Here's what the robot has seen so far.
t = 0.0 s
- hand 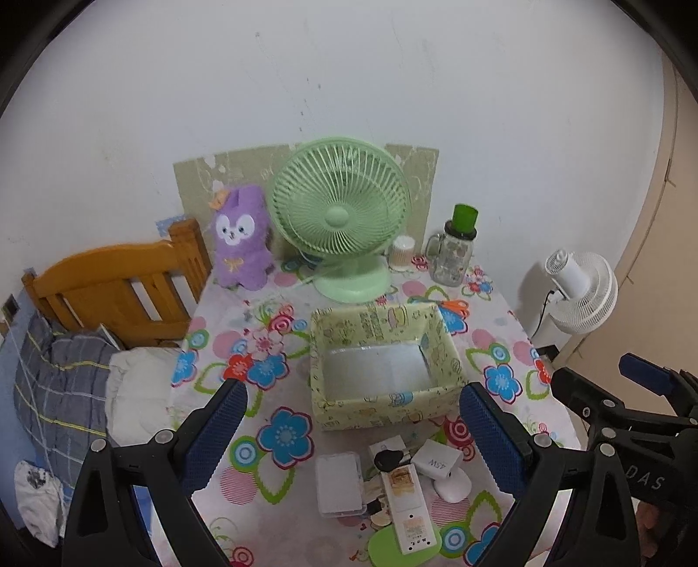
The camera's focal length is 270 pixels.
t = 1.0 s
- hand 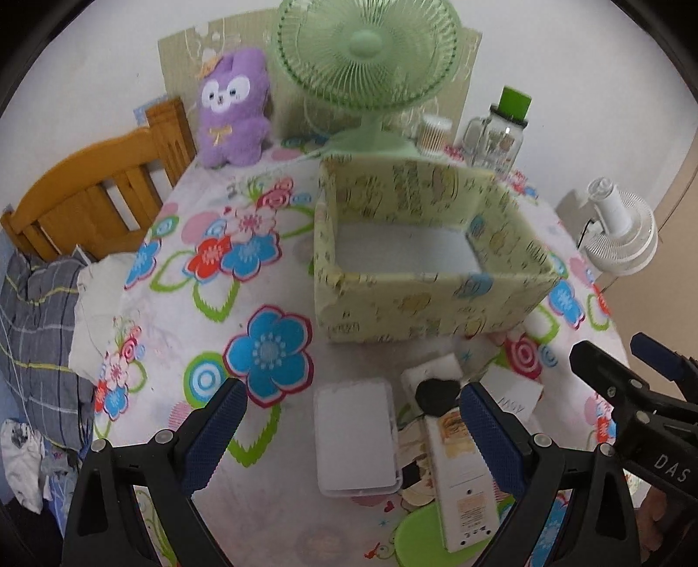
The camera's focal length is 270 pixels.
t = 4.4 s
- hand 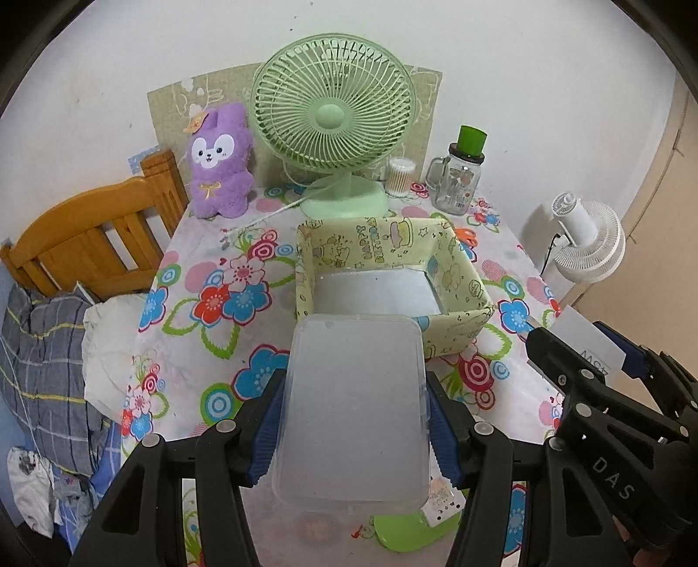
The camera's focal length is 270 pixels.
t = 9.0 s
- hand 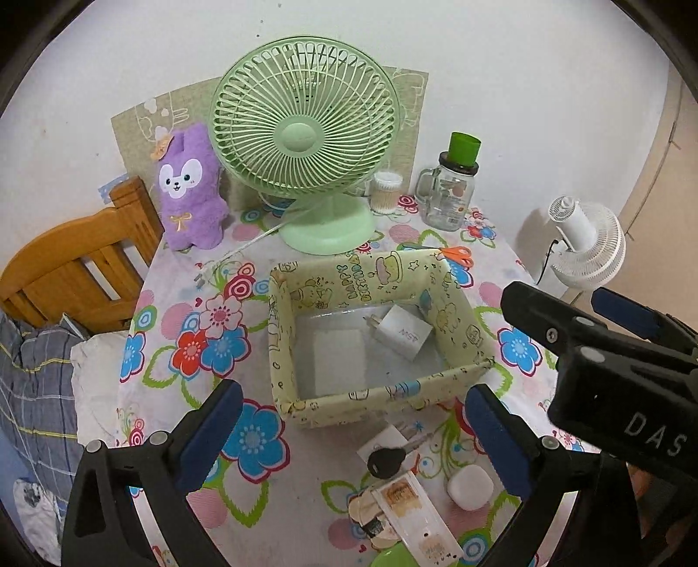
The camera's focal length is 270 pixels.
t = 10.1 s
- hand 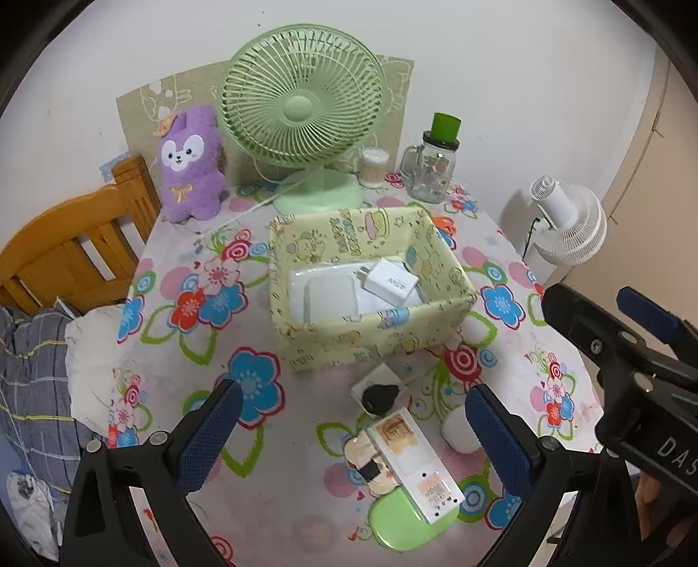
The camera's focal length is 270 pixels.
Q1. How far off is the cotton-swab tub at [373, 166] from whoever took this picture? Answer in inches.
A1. That's 18.9 inches.

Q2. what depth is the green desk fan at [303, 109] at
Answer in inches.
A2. The green desk fan at [303, 109] sits about 9.7 inches away.

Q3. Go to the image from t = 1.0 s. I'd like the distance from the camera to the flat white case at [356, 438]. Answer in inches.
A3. 6.6 inches from the camera.

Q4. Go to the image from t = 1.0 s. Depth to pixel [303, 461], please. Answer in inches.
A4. I'd estimate 7.3 inches.

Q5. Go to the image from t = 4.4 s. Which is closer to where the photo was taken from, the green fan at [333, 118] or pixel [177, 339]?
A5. the green fan at [333, 118]

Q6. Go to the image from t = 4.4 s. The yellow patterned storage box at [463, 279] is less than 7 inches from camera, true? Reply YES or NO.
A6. NO

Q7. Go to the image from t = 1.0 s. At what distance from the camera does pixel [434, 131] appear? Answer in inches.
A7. About 15.4 inches.

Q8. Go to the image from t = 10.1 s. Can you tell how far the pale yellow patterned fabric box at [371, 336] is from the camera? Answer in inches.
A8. About 9.6 inches from the camera.

